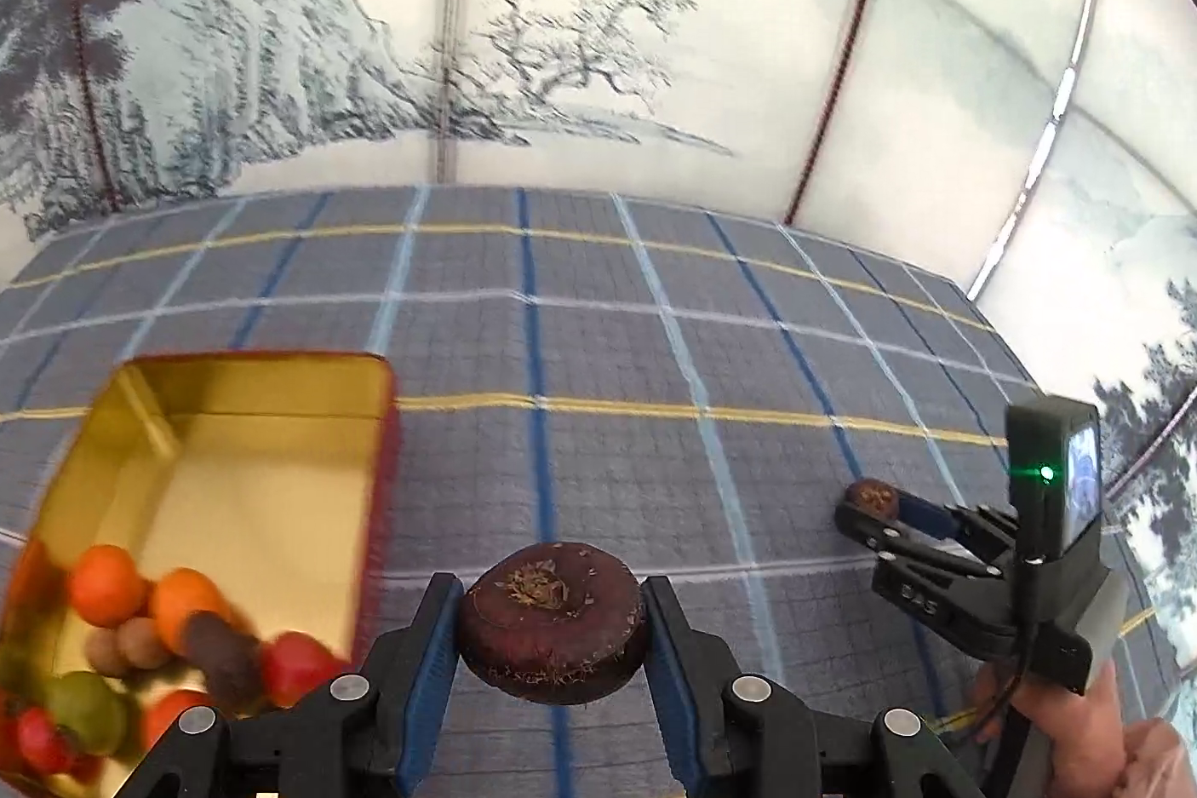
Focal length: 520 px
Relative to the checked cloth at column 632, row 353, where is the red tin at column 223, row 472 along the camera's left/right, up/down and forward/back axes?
23.2 cm to the left, 7.7 cm down and 10.1 cm back
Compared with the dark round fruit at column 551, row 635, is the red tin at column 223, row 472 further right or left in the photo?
left
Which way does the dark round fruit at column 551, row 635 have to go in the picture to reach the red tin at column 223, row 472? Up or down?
up
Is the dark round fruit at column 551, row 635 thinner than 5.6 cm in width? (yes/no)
yes
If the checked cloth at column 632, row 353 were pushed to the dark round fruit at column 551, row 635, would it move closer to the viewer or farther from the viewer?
closer
